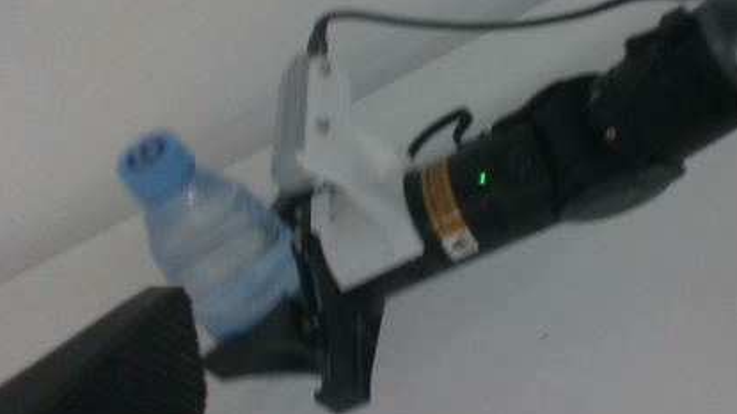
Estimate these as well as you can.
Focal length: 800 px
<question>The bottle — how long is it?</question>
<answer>0.103m</answer>
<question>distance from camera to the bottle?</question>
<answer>0.373m</answer>
